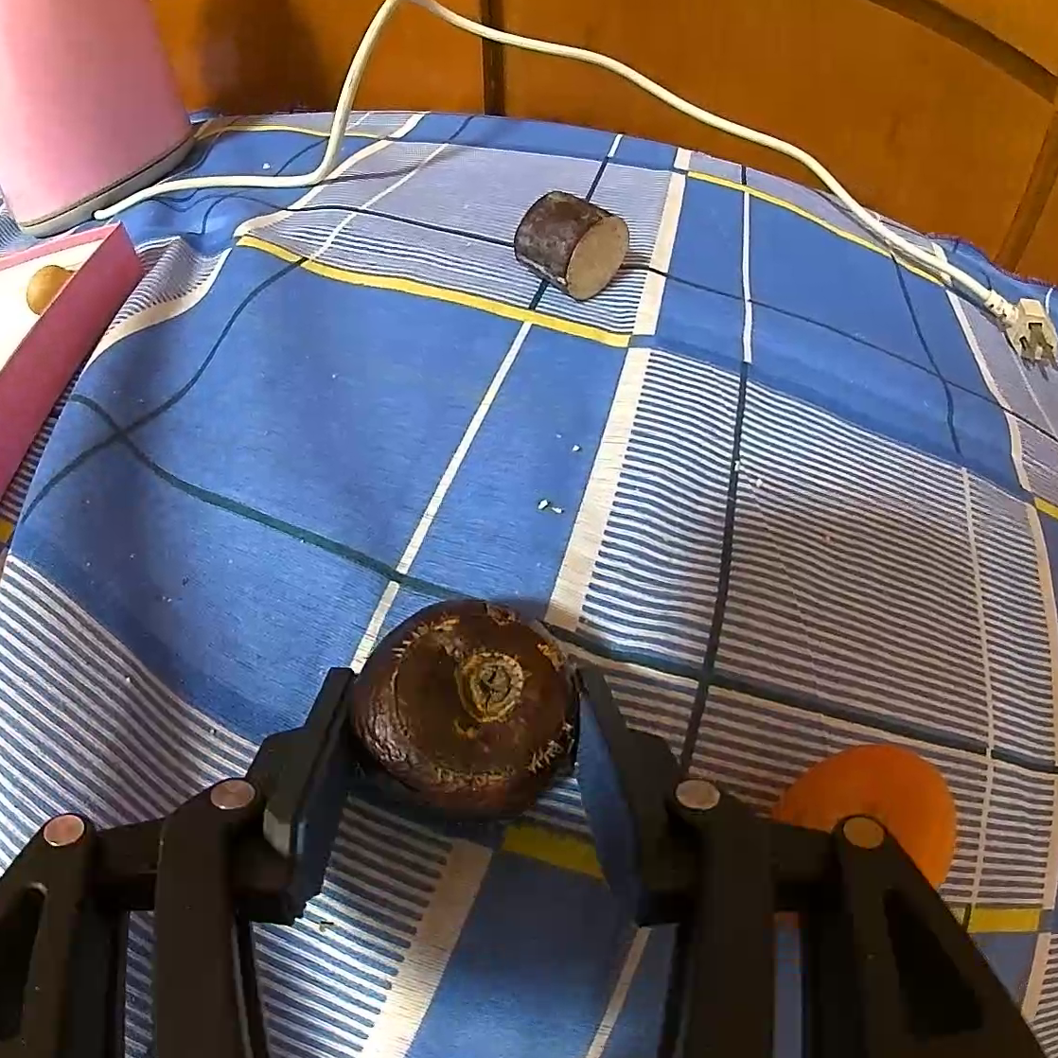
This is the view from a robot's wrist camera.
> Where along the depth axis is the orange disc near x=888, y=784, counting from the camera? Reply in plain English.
Somewhere near 3.0 inches.
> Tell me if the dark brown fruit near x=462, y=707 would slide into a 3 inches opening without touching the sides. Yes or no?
yes
